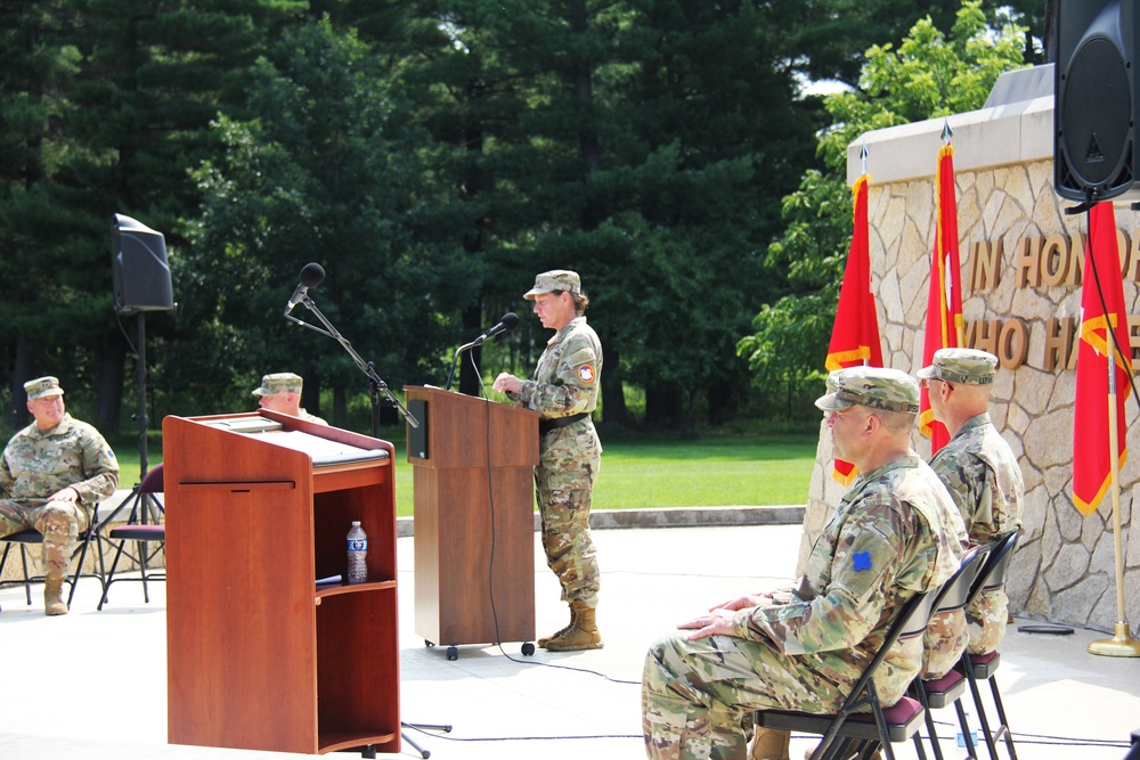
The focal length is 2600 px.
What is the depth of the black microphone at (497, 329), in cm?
1265.7
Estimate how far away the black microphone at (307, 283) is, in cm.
1063.4
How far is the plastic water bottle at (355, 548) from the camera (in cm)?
892.7
